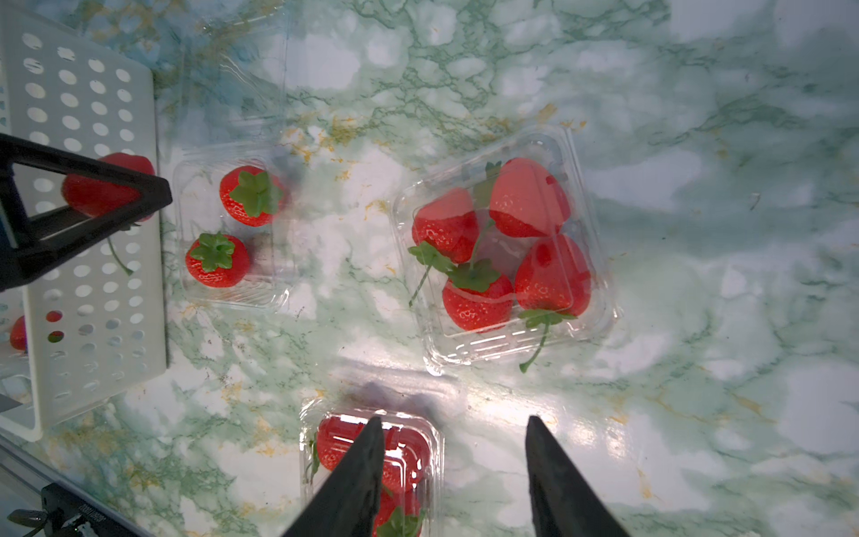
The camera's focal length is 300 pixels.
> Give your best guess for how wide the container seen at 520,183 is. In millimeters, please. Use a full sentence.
The container seen at 520,183 has a width of 122 mm.
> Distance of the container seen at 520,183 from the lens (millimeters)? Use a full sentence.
The container seen at 520,183 lies at roughly 149 mm from the camera.
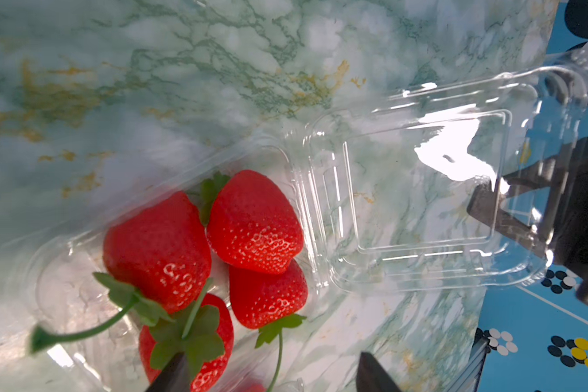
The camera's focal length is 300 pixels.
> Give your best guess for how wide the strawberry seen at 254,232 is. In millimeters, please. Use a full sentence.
The strawberry seen at 254,232 has a width of 38 mm.
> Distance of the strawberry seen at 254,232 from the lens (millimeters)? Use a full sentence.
The strawberry seen at 254,232 lies at roughly 122 mm from the camera.
